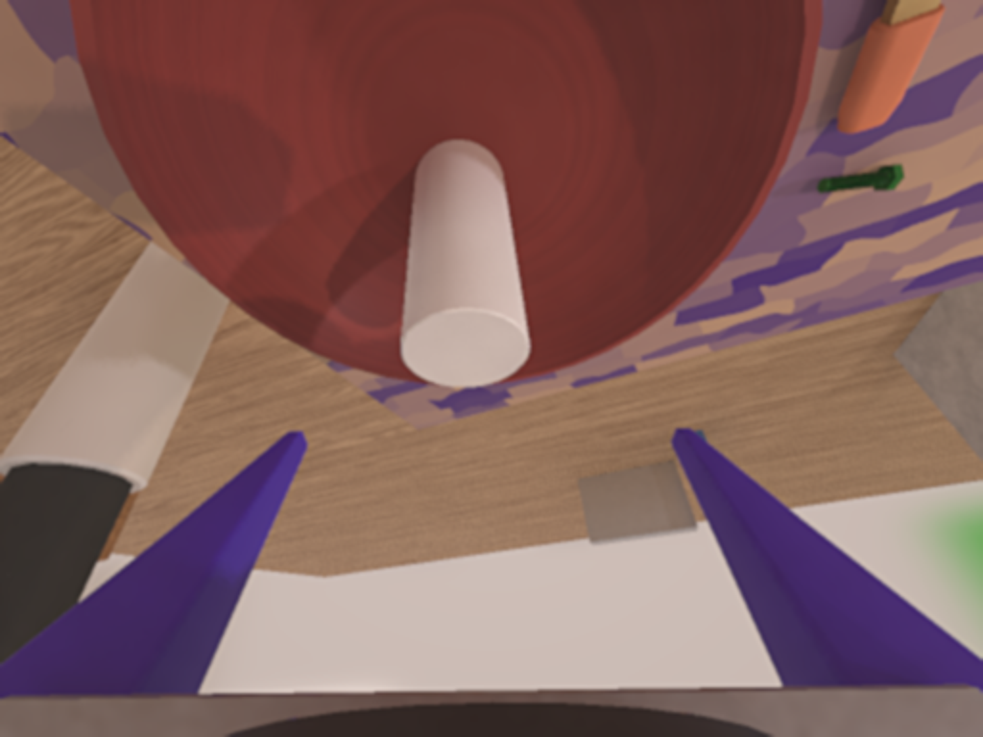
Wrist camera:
How far should I advance the hand so its fingertips are level with the bowl at (371, 87) (inches)?
Looks like 3.3 in.
Looking at the image, is the bowl at (371, 87) situated on the gripper's left or right?
The answer is left.
How far is it, along the gripper's heading, from the fingertips to the plug at (887, 62) (inches)?
Approximately 3.4 in.
Which way is the plug at (887, 62) from the fingertips, left or right, and how far (inches)?
I'd say 4.9 in right.
Along the approach axis only, how far from the fingertips to the bolt at (864, 179) (inches)?
Close to 4.1 in.
From the wrist camera view, how far is the cylinder at (461, 273) from the fingertips (inches)?
That's about 1.6 in.
What lateral offset do the fingertips have to make up to be aligned with the point at (386, 212) (inches)?
Should be 1.6 in left.
